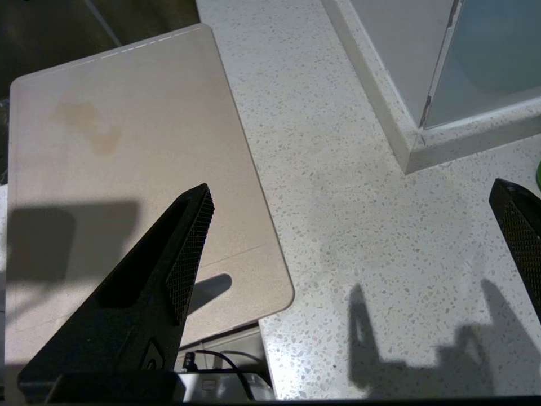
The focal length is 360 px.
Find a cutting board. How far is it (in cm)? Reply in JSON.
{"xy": [127, 169], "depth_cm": 38.2}
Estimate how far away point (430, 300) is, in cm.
30.6
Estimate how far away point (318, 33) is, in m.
0.456
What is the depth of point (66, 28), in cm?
65.4
